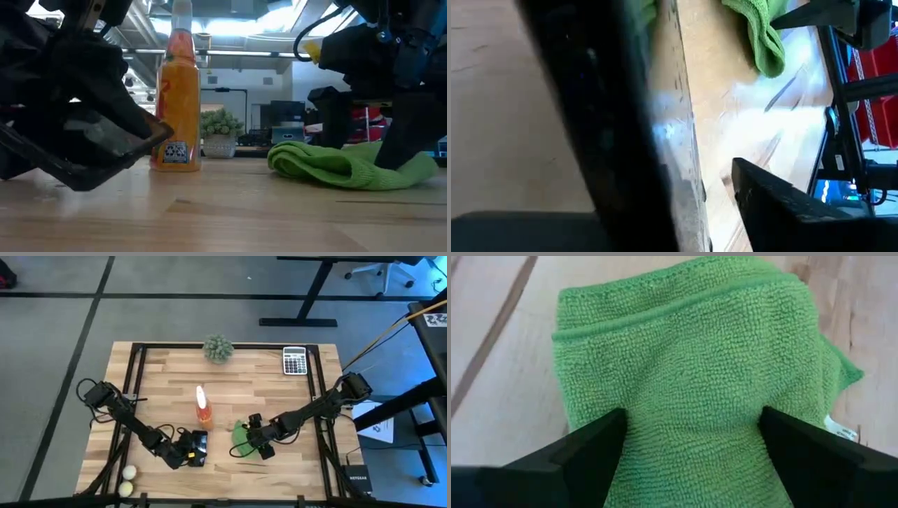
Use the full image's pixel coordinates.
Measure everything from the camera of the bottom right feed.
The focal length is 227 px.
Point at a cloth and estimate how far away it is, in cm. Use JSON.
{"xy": [688, 382], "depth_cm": 9.6}
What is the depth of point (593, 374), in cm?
10.0
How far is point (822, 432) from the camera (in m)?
0.077
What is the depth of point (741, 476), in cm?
9.7
